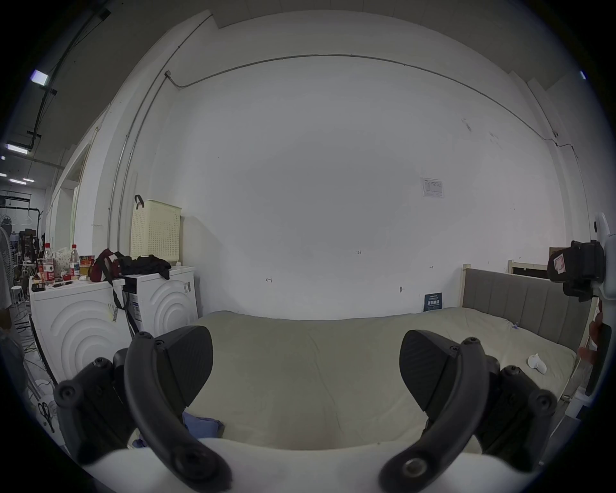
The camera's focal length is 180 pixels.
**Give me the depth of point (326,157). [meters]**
1.28 meters

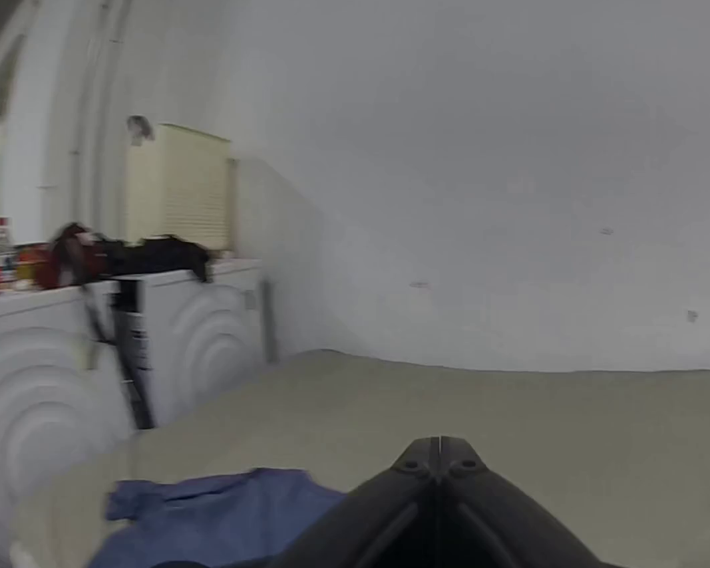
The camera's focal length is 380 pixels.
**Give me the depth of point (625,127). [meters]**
0.96 meters

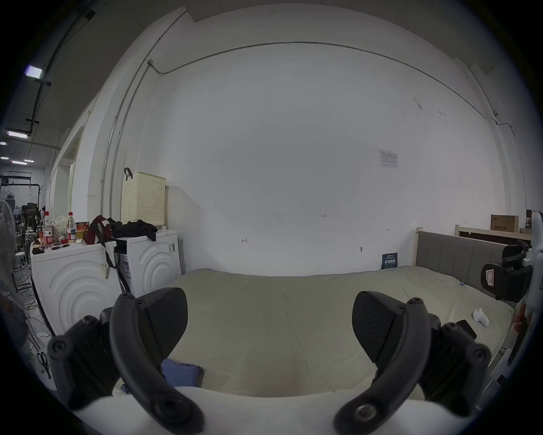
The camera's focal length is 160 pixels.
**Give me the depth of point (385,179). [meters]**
1.16 meters

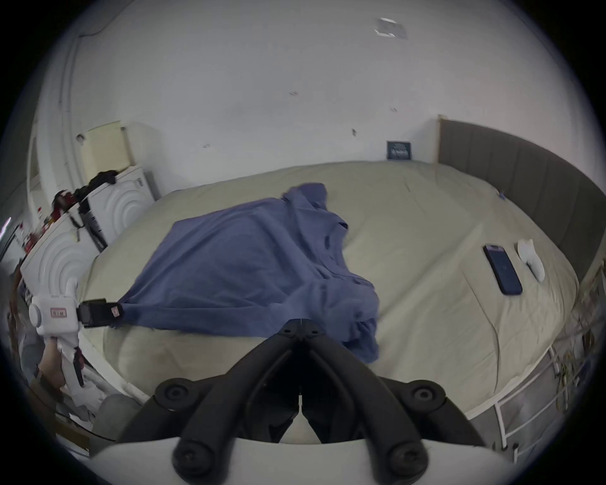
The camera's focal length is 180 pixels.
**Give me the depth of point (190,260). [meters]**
0.40 meters

